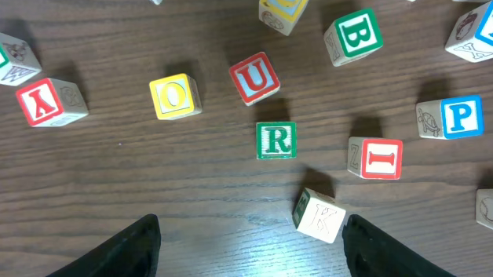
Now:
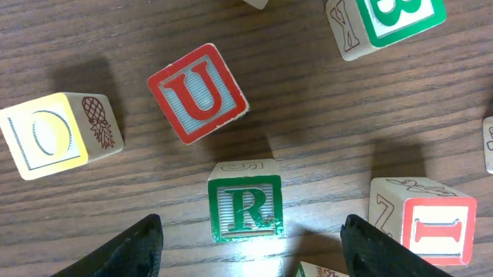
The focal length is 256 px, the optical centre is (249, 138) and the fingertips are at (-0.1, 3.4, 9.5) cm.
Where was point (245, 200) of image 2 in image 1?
[276, 135]
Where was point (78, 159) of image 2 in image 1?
[188, 109]
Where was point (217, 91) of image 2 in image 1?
[264, 76]
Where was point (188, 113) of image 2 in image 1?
[249, 86]
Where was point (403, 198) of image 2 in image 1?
[362, 140]
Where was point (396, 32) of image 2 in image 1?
[357, 50]
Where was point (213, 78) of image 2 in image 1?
[263, 69]
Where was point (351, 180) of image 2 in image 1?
[336, 137]
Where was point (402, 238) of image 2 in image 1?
[361, 163]
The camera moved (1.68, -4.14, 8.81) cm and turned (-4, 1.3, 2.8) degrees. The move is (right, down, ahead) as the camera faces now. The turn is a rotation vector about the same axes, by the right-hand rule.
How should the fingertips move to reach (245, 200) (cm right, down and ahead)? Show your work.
In image 1: (276, 135)
Lens distortion: small
With the camera's turn undone = (276, 135) rotated by (4, -1.3, -2.8) degrees = (270, 116)
Disparity in y = 116 - 200 = -84 px
Pixels from centre = 116 - 138 = -22 px
Depth = (focal length * move down - pixels from centre * move ahead) / disparity = (256 * (-4.14) - (-22) * 8.81) / (-84) = (-1059.84 - (-193.82)) / (-84) = -866.02 / (-84) = 10.3 cm
Right of the camera = (x - centre x) * depth / focal length = (245 - 249) * 10.3 / 256 = -0.2 cm
Down from the camera = (y - centre y) * depth / focal length = (200 - 138) * 10.3 / 256 = 2.5 cm
From the fingertips = (right, down, depth) - fingertips = (-0.2, 2.5, 10.3) - (-0.1, 3.4, 9.5) = (-0.1, -0.9, 0.8) cm
If I closed now, would that point be between the fingertips? maybe
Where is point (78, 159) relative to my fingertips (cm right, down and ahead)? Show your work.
In image 1: (188, 109)
Lens distortion: small
With the camera's turn undone = (188, 109) rotated by (4, -1.3, -2.8) degrees = (179, 94)
Disparity in x = 179 - 78 = 101 px
Pixels from centre = 179 - 249 = -70 px
Depth = (focal length * move right - pixels from centre * move ahead) / disparity = (256 * 1.68 - (-70) * 8.81) / 101 = (430.08 - (-616.7)) / 101 = 1046.78 / 101 = 10.4 cm
Right of the camera ≈ -7.1 cm
Down from the camera ≈ 0.9 cm
From the fingertips = (right, down, depth) - fingertips = (-7.1, 0.9, 10.4) - (-0.1, 3.4, 9.5) = (-7.0, -2.5, 0.9) cm
If I closed now, would that point be between the fingertips? no
